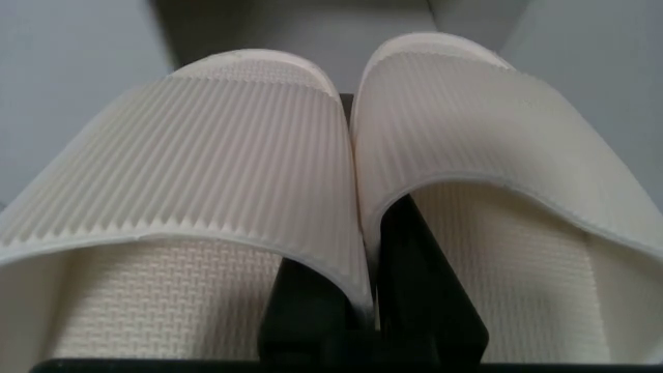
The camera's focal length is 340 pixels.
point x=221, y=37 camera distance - 44.6cm
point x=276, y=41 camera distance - 45.6cm
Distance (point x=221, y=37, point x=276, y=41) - 7.1cm
